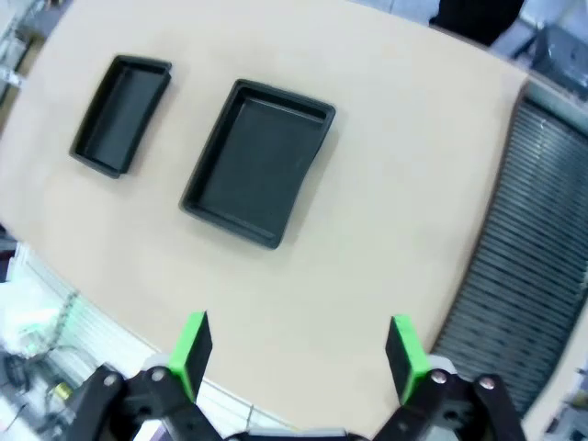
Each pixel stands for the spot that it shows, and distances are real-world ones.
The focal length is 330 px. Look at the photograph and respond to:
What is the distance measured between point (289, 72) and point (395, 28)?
17.2cm

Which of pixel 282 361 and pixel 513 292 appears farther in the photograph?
pixel 282 361

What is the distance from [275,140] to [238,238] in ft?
0.444

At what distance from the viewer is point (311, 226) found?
40.1cm

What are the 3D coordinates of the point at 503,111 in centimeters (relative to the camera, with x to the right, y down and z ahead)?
(28.8, -16.1, 36.7)

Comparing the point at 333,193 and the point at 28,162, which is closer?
the point at 333,193

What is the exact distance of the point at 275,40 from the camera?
42.9 centimetres

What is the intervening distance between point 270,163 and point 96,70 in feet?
1.340

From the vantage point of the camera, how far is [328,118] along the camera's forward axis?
1.237 ft

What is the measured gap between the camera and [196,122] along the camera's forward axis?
0.438 m

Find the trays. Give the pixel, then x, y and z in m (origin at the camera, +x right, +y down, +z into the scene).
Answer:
[121,116], at (-0.279, -0.183, 0.461)

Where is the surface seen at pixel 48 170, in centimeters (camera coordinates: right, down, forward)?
(-46.0, -11.1, 48.9)

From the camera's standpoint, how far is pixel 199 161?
39.9 centimetres

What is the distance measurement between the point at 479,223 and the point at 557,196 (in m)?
0.121

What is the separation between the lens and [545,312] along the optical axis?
0.317 meters

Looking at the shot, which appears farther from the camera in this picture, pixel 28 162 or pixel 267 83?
pixel 28 162

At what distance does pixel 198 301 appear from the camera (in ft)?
1.373

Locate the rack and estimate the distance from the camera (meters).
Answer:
(524, 248), 0.331 meters

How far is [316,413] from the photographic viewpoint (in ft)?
1.251
